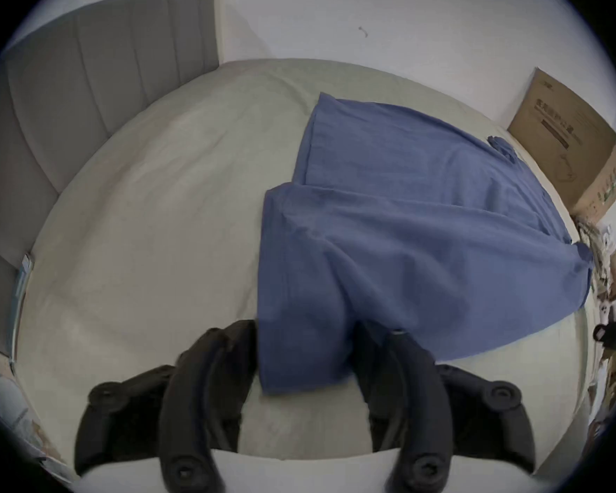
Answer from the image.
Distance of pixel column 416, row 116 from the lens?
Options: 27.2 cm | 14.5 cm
27.2 cm
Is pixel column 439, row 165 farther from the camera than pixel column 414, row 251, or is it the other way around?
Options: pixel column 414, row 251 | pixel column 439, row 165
pixel column 439, row 165
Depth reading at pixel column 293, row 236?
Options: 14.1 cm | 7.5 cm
14.1 cm
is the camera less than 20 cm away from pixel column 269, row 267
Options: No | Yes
Yes
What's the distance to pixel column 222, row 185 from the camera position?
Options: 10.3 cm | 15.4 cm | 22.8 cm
15.4 cm
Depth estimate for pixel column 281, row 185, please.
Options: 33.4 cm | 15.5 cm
15.5 cm
